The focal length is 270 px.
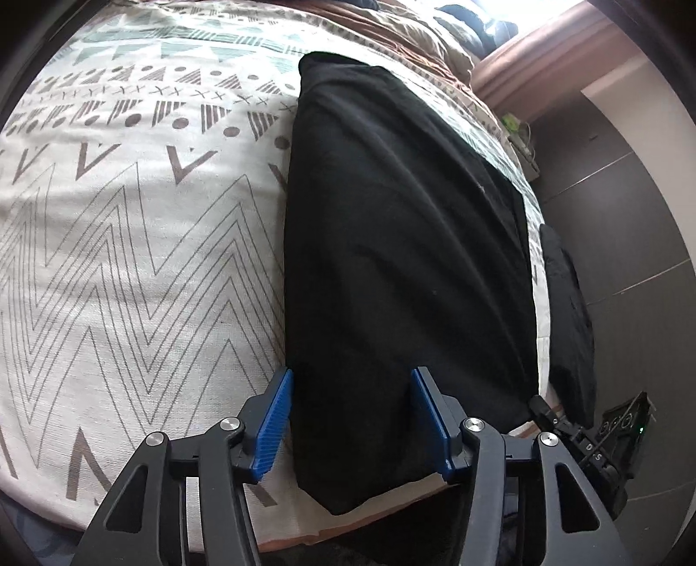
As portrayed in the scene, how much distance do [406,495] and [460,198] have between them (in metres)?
0.211

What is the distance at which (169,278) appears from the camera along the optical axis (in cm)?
11.4

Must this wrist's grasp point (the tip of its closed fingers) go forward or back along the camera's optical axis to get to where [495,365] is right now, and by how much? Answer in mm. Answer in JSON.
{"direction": "forward", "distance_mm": 32}

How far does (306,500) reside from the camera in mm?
115

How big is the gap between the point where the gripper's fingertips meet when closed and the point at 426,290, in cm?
5.9

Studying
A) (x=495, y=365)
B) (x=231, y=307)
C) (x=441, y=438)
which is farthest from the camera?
(x=495, y=365)

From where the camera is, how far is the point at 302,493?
11.6 centimetres

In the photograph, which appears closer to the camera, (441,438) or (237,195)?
(441,438)

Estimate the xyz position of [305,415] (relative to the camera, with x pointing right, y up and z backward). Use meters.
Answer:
(-0.020, -0.052, -0.117)

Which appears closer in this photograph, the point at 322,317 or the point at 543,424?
the point at 322,317

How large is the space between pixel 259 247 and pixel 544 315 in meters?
0.410

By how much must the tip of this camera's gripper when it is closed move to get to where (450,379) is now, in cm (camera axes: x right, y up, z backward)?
(5.7, -0.8, -0.8)

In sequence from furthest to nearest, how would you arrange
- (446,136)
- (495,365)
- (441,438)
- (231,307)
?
1. (446,136)
2. (495,365)
3. (231,307)
4. (441,438)

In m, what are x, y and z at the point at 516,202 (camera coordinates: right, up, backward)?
(0.178, 0.107, -0.230)

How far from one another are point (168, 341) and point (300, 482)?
0.096 metres

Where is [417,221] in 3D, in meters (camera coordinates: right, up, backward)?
(0.039, 0.046, -0.144)

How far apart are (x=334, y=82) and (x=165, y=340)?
21.3 centimetres

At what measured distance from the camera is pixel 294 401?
120 millimetres

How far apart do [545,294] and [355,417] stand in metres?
0.422

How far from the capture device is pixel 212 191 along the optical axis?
0.140 meters

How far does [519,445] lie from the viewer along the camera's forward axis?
0.065 m

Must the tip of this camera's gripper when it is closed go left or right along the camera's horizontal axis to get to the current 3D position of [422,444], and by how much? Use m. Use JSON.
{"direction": "right", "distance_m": 0.036}

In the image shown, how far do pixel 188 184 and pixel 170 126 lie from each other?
69mm

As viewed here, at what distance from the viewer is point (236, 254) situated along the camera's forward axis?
0.139 m

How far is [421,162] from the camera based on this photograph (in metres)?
0.165

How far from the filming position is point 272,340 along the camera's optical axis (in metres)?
0.137

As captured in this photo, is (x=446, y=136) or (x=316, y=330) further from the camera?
(x=446, y=136)
